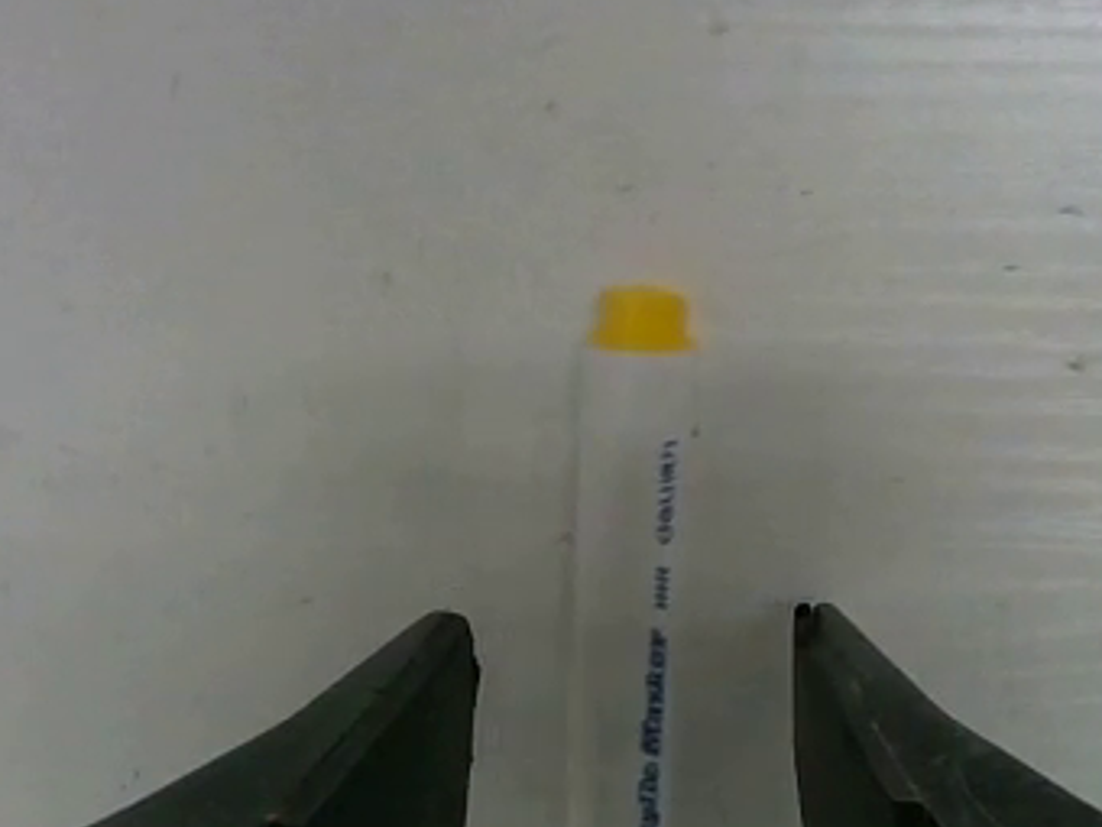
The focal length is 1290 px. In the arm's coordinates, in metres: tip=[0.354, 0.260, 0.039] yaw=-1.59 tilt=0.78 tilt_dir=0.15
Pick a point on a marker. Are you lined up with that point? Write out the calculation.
Marker: at (623, 588)
Spot straight below the gripper: (647, 617)
Offset right in the image ≈ -0.003 m
Offset up in the image ≈ 0.004 m
Image right, in the arm's axes = (cos(yaw), sin(yaw)) = (cos(-1.59), sin(-1.59)) = (-0.019, -1.000)
Image up, in the arm's axes = (-sin(yaw), cos(yaw)) = (1.000, -0.019)
Move = offset right × image right + offset up × image up = -0.003 × (-0.019, -1.000) + 0.004 × (1.000, -0.019) = (0.004, 0.003) m
New position = tip + move = (0.354, 0.260) + (0.004, 0.003) = (0.358, 0.263) m
Length of the move = √(0.004² + 0.003²) = 0.005 m
Lined up (within 0.02 m)? 0.005 < 0.02, so yes
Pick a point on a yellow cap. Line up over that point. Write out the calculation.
Yellow cap: at (640, 316)
Spot straight below the gripper: (647, 617)
Offset right in the image ≈ 0.000 m
Offset up in the image ≈ 0.037 m
Image right, in the arm's axes = (cos(yaw), sin(yaw)) = (cos(-1.59), sin(-1.59)) = (-0.019, -1.000)
Image up, in the arm's axes = (-sin(yaw), cos(yaw)) = (1.000, -0.019)
Move = offset right × image right + offset up × image up = 0.000 × (-0.019, -1.000) + 0.037 × (1.000, -0.019) = (0.037, -0.001) m
New position = tip + move = (0.354, 0.260) + (0.037, -0.001) = (0.391, 0.259) m
Length of the move = √(0.037² + (-0.001)²) = 0.037 m
Lined up before the move (within 0.02 m)? 0.037 ≥ 0.02, so no
